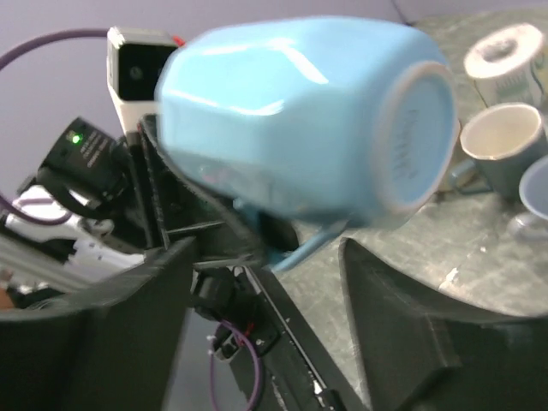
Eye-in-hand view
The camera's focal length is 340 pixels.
Distance of point (514,74) from the lens? [cm]
45.8 cm
How far from the camera would you say point (366,212) is? [cm]
10.3 cm
Depth estimate for point (331,146), please. [cm]
9.3 cm
Of the two, point (288,318) and point (131,151), which one is farther back?
point (288,318)
Report the point-to-point distance between point (131,151) and point (366,212). [cm]
17.6 cm
Can you tell me whether point (146,186) or point (354,192) is closer to the camera?
point (354,192)
What is the Euclidean distance between point (288,318) and point (354,192)? [cm]
54.0 cm
what is distance between point (514,74) and point (331,146)
[cm]
50.5 cm
